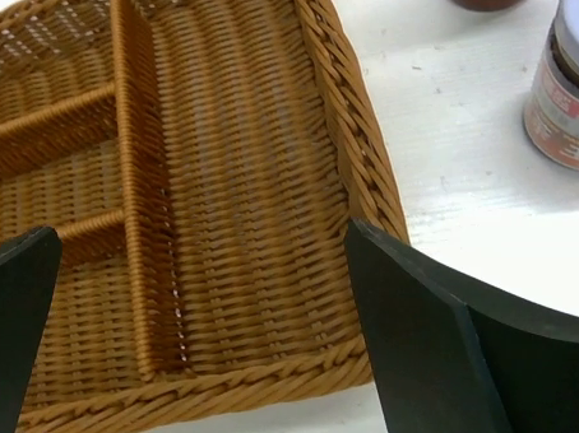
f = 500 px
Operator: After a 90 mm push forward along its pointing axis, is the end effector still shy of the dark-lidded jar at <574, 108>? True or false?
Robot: False
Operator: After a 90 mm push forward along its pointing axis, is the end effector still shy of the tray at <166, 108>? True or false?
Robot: True
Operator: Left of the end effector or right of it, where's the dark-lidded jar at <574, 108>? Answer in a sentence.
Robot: In this image, the dark-lidded jar at <574, 108> sits on the gripper's right.
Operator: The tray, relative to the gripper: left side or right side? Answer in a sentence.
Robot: Aligning the TCP with the tray requires a shift to the left.
